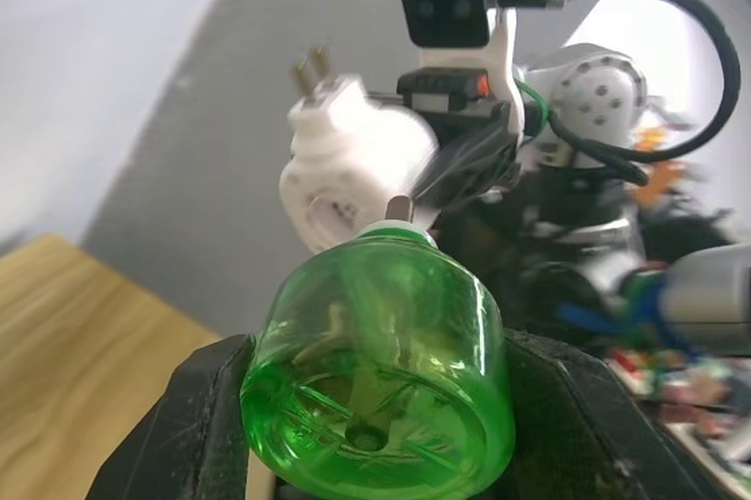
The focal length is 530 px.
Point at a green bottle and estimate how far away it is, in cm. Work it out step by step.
Position in the image: (376, 391)
Endpoints: (243, 385), (504, 353)
Span in pixels = √((504 − 243)² + (385 − 353)²) = 263 px
Physical span ≈ 4.1 cm
Depth = focal length × physical span / span in pixels = 530 × 4.1 / 263 = 8.3 cm
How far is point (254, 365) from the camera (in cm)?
8.3
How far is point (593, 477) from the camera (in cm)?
6.2
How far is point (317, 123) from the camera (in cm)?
18.3
